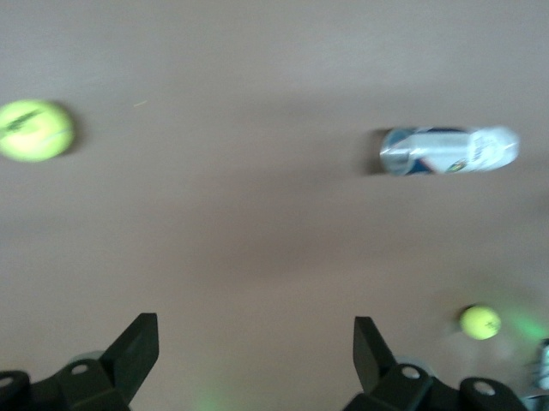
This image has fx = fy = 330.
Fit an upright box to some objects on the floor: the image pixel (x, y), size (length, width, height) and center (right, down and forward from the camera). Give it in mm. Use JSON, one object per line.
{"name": "clear plastic bottle", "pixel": [403, 151], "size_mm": [234, 70, 70], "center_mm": [291, -96, 551]}

